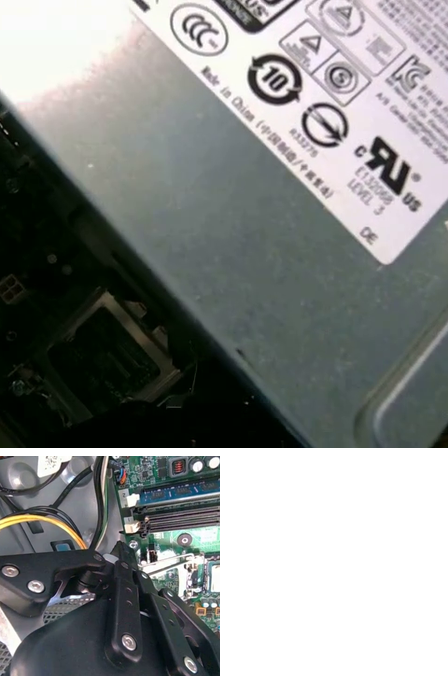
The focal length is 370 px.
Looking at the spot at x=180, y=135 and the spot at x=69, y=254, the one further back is the spot at x=69, y=254.
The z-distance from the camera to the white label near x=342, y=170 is five centimetres.
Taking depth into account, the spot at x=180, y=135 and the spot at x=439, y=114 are three centimetres apart.
